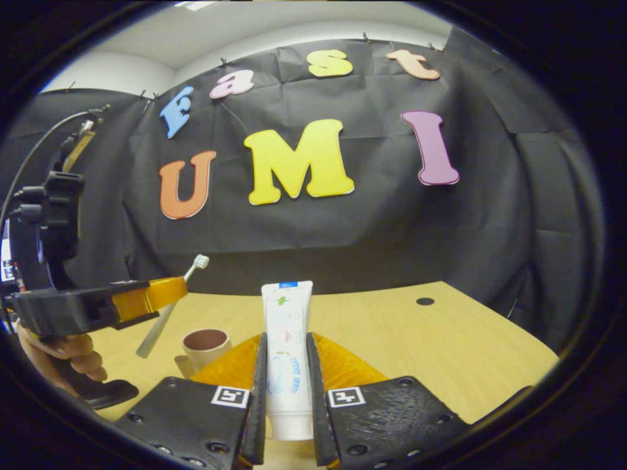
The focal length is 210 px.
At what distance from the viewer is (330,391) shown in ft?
0.201

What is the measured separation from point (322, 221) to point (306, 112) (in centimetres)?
48.0

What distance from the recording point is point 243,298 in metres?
0.652

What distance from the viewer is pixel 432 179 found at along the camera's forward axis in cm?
55.2

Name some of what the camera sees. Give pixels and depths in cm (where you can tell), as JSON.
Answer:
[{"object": "cup", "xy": [206, 346]}, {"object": "toothpaste", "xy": [287, 326], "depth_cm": 12.6}]

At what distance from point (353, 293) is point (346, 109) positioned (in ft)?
2.414

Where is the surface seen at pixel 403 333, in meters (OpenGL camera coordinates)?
(0.193, -0.227, -0.357)

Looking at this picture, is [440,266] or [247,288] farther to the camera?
[247,288]

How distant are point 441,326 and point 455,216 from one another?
15.72 inches

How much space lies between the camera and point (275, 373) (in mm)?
89

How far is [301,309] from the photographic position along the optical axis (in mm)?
139

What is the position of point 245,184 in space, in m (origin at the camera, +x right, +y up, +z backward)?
(-0.242, 0.209, -0.702)

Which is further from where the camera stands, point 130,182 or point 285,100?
point 130,182

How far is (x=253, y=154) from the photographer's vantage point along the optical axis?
2.317 ft

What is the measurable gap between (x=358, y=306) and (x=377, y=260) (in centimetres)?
18.2

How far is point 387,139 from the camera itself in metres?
0.595

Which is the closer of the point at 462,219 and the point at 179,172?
the point at 462,219

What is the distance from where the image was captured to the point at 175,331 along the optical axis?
37.5 centimetres
